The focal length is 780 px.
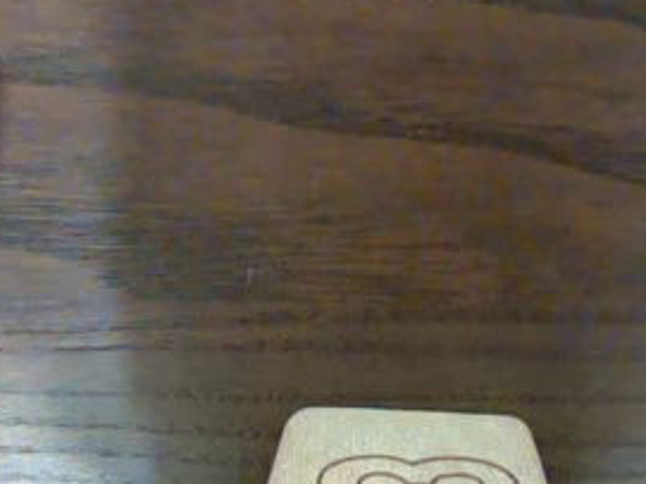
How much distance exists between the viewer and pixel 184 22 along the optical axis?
0.083m

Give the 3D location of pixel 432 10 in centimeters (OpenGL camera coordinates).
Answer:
(1.1, 2.4, -8.0)

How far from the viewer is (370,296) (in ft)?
0.290

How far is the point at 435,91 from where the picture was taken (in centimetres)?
8.2

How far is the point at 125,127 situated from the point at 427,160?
0.108ft

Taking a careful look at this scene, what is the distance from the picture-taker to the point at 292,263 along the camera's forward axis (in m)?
0.088

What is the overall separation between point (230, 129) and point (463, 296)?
3.2cm

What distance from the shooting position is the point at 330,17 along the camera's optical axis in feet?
0.266

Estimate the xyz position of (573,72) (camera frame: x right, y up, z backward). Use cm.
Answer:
(2.6, 1.8, -8.0)

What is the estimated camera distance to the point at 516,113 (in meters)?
0.082

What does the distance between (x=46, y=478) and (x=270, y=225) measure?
0.145ft

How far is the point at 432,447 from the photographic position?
3.32 inches

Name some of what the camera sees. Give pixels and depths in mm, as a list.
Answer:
- wooden counter (623, 168): 82 mm

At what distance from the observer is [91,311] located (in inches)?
3.63
